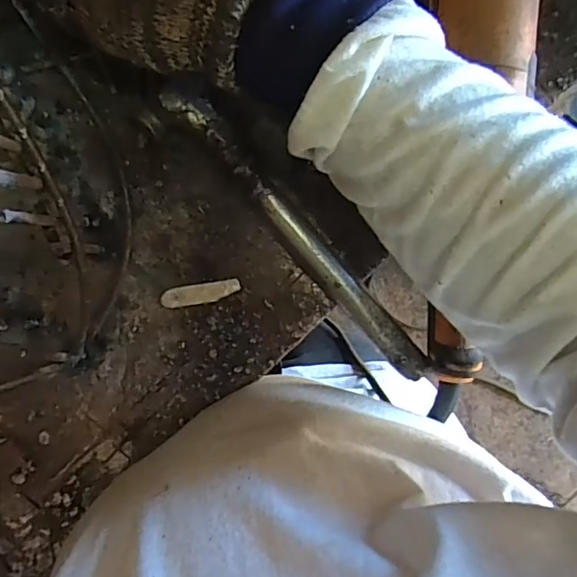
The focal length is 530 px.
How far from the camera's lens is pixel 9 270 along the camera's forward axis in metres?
0.32

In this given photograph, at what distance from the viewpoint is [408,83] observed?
0.696 ft

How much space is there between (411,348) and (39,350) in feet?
0.75

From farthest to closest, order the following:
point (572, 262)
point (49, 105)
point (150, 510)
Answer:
point (49, 105), point (150, 510), point (572, 262)

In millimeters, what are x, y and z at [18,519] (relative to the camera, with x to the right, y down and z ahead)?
(-164, 140, 326)

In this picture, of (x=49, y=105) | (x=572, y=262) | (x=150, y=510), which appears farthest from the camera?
(x=49, y=105)

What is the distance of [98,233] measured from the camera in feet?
1.07

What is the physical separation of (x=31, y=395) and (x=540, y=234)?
0.29m

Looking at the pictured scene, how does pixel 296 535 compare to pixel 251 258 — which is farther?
pixel 251 258

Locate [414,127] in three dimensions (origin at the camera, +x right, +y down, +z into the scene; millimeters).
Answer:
(51, -65, 213)

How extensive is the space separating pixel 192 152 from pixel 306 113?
5.03 inches

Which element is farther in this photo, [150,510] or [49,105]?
[49,105]

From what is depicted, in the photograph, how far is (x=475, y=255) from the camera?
0.22m

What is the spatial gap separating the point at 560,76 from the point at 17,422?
0.41m

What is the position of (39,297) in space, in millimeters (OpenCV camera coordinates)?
(-152, 5, 324)

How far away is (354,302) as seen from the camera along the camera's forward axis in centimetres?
32.9

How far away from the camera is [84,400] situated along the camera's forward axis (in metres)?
0.33

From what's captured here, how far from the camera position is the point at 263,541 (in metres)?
0.22

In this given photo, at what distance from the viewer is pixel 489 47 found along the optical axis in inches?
10.90

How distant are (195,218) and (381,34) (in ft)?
0.56

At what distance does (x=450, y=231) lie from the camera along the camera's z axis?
0.22m

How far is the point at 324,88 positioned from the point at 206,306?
0.547ft

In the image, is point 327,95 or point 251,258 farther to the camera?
point 251,258
